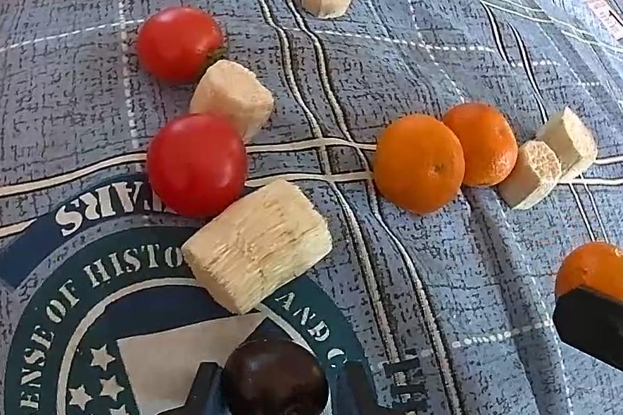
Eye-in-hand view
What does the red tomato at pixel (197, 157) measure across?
Roughly 3.1 cm.

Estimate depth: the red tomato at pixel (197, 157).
The red tomato at pixel (197, 157) sits about 12.3 cm away.

